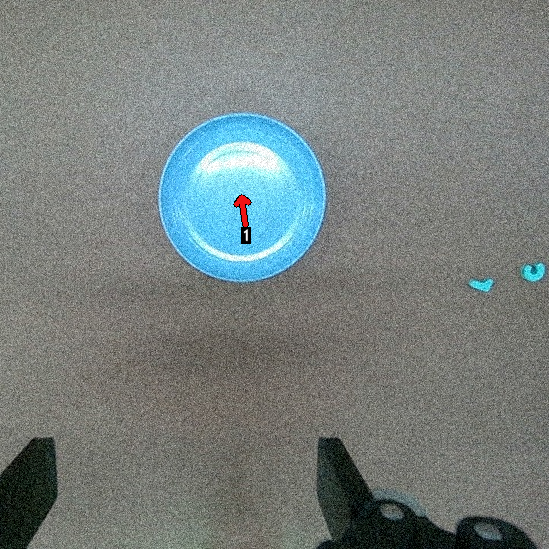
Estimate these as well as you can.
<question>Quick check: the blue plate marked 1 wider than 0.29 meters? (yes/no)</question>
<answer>No.</answer>
